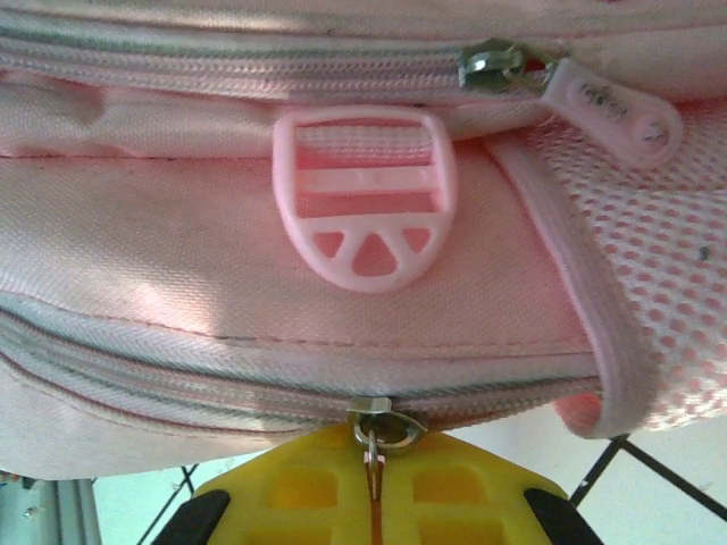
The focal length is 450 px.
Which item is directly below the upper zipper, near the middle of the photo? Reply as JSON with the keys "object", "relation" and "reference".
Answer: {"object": "pink plastic buckle", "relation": "below", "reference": "upper zipper"}
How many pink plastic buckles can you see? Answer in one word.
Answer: One
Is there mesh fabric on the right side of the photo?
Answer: Yes, there is a mesh fabric section on the right.
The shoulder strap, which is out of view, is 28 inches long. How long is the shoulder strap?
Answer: 28 inches
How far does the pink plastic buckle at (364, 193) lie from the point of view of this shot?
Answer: approximately 77mm
